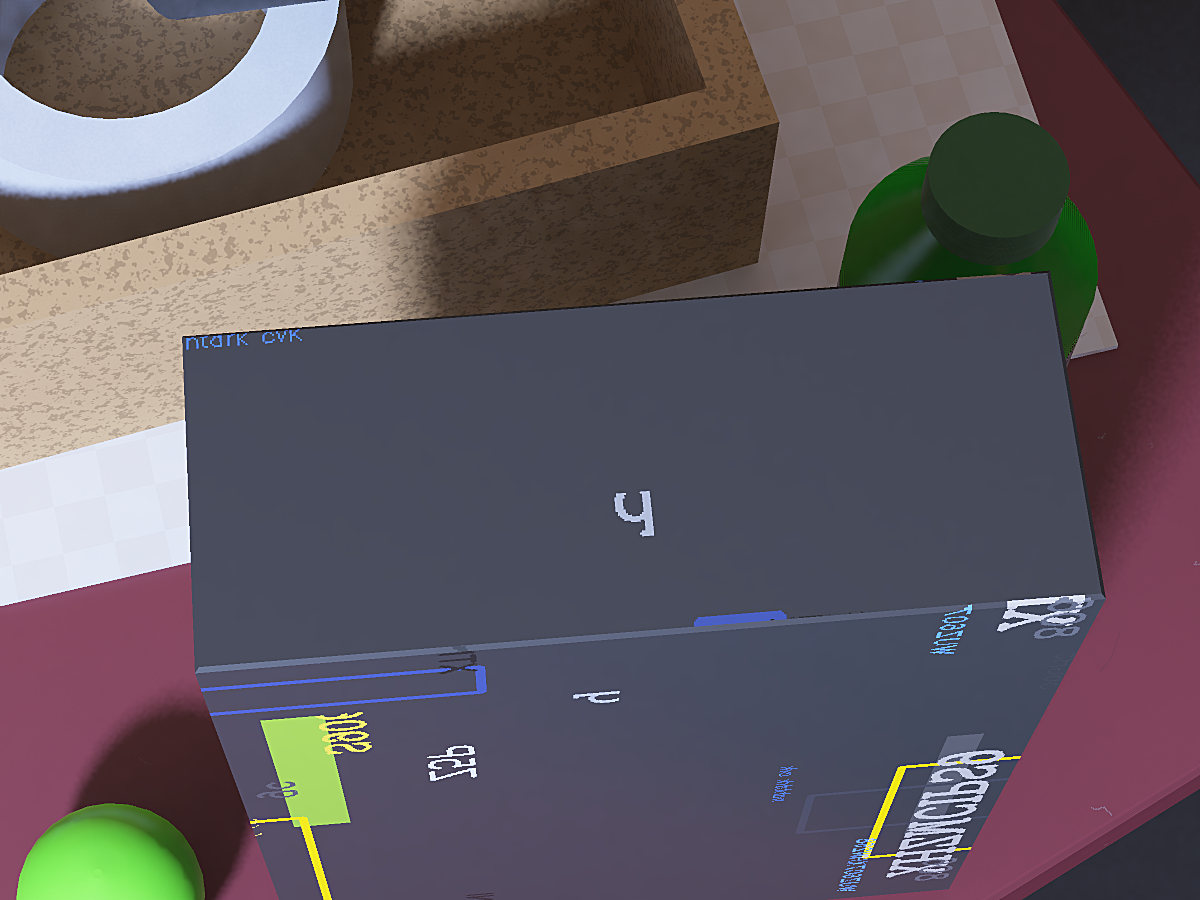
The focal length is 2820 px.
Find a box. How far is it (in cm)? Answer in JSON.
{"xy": [638, 589], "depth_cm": 48.4}
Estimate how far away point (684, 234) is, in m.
0.71
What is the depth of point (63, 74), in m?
0.75
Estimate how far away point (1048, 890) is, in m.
1.48
